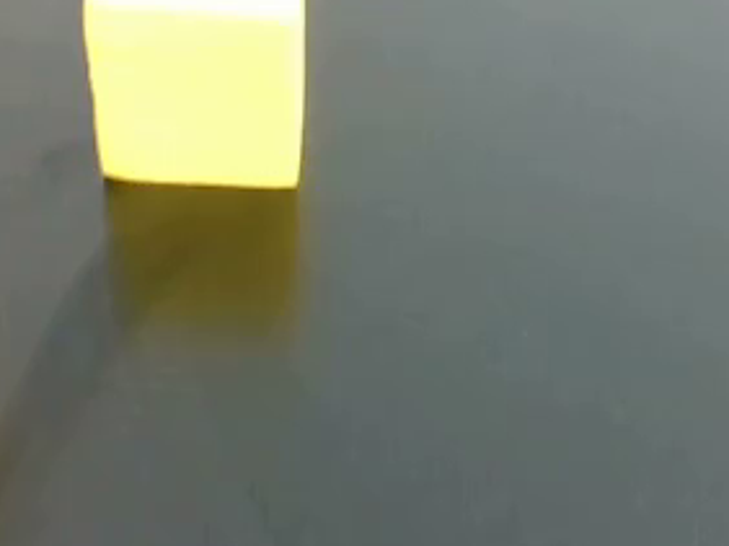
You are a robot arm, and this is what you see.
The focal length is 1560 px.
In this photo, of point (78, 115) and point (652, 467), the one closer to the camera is point (652, 467).
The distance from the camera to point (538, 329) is 266 mm.
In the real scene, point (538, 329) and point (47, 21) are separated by 137 mm, point to point.
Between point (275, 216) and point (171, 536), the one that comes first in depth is point (171, 536).
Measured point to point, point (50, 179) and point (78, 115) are 23 mm apart.
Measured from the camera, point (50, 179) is 294 mm away.
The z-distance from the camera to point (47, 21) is 342 mm.
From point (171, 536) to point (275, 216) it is 80 mm.
